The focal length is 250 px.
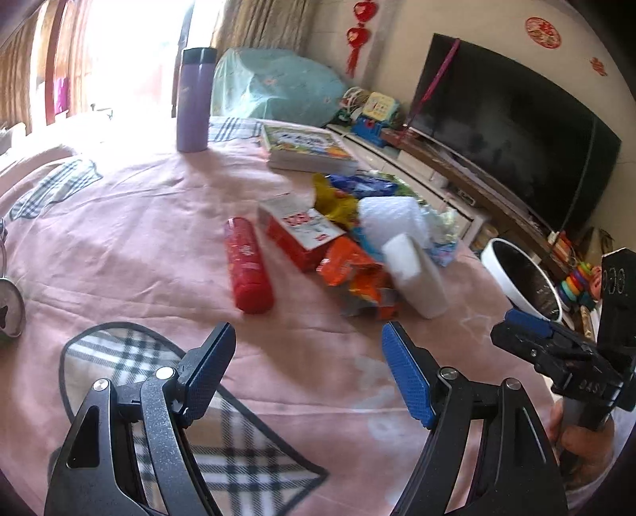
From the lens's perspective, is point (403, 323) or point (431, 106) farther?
point (431, 106)

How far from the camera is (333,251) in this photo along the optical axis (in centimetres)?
20.6

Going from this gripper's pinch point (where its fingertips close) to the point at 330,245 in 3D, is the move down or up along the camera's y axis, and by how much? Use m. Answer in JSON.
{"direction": "up", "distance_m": 0.048}

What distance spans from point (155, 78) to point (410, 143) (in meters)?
3.125

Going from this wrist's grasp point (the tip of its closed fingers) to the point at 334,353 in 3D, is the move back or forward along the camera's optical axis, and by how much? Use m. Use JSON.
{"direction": "forward", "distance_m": 0.039}

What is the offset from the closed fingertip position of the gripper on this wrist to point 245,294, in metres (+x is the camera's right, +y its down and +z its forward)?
(-0.042, -0.012, 0.036)

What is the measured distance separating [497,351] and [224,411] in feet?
0.891

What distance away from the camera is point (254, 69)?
1353mm

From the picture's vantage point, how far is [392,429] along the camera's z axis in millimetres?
131

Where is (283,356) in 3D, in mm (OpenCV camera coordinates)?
(-15, 66, 160)

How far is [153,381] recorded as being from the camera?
0.064m

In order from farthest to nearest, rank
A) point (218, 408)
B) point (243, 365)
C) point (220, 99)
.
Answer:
1. point (220, 99)
2. point (243, 365)
3. point (218, 408)

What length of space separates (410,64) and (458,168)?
0.900 metres

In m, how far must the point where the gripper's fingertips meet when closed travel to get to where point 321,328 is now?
0.058

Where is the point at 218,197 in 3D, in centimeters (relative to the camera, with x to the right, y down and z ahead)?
(-10.7, -7.7, 27.8)

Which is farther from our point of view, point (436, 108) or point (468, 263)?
point (436, 108)

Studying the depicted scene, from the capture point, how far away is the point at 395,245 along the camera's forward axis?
19.0 centimetres

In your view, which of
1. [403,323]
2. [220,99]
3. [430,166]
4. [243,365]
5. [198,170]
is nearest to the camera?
[243,365]

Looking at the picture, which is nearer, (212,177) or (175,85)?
(212,177)

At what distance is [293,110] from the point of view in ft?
4.566

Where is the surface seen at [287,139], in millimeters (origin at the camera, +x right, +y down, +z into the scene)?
(-33, -225, 413)

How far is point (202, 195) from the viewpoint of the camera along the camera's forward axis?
275 millimetres

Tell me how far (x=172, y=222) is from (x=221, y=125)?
38.3 cm

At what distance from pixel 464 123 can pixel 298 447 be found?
151.1 centimetres

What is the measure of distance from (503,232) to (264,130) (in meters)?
1.251

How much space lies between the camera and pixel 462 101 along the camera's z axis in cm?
92.6

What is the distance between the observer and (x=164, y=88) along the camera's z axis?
217.6 cm
